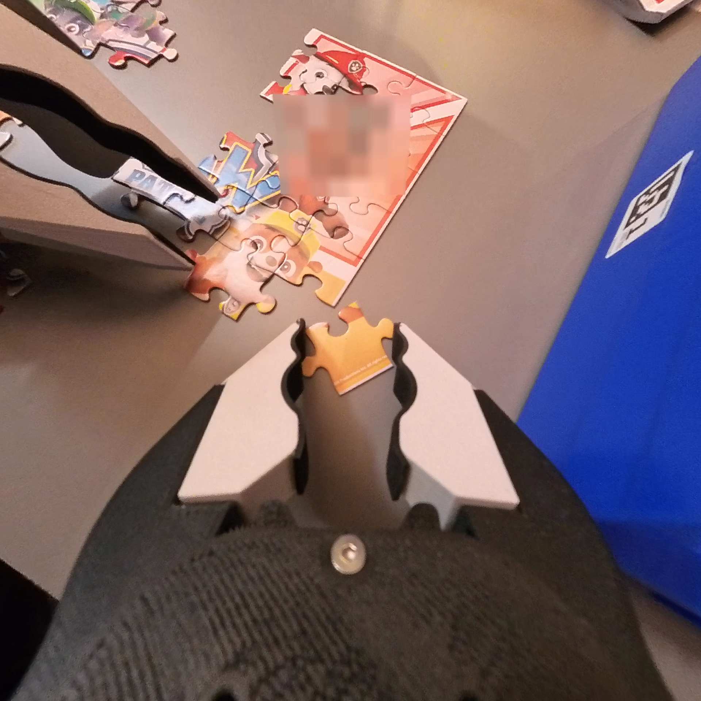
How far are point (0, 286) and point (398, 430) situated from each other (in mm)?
225

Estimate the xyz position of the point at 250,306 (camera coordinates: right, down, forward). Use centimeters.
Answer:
(-5.4, -2.4, 15.9)

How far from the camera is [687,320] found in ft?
0.248

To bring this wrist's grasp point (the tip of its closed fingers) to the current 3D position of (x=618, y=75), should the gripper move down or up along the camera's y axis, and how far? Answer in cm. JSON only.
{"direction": "up", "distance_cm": 16.7}

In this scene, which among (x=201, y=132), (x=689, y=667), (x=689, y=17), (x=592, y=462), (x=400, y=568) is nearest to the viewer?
(x=400, y=568)

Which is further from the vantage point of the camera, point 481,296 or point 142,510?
point 481,296

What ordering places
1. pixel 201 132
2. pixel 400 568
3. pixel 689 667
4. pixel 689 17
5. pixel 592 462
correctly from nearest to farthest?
1. pixel 400 568
2. pixel 592 462
3. pixel 689 667
4. pixel 201 132
5. pixel 689 17

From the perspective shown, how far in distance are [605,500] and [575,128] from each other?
225 millimetres

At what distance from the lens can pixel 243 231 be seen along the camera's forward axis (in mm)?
168

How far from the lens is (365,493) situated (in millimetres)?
139

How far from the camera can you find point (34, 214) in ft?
0.349

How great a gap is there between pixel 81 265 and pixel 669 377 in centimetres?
24.9

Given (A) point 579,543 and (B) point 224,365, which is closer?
(A) point 579,543

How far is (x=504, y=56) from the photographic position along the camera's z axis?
0.647 ft

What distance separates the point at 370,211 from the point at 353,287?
4.9 cm

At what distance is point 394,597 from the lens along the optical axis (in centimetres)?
4.5

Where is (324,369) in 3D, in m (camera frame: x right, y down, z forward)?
(-0.014, 0.010, 0.152)

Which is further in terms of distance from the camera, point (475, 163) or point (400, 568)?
point (475, 163)

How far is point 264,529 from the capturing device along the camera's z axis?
5.4cm

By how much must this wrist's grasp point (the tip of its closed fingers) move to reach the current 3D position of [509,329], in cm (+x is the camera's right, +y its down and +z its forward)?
(8.4, 0.3, 0.4)

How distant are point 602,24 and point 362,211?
0.224 meters

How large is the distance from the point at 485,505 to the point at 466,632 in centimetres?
2.4

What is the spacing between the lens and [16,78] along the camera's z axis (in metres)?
0.109

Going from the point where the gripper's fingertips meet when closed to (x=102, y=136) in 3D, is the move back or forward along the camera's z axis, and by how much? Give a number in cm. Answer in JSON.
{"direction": "back", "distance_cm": 2.4}

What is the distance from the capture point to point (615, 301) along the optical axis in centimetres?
11.5

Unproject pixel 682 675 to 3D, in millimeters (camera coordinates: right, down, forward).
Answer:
(139, 136, 123)

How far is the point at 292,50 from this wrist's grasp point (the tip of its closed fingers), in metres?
0.197
